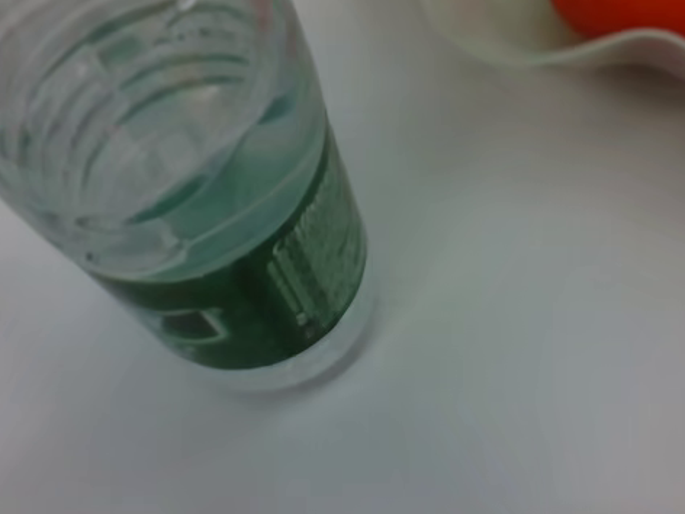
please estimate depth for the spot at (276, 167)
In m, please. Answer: 0.15 m
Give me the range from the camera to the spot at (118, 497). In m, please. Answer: 0.23 m
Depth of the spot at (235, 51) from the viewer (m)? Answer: 0.13 m
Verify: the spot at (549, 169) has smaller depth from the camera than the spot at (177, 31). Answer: no
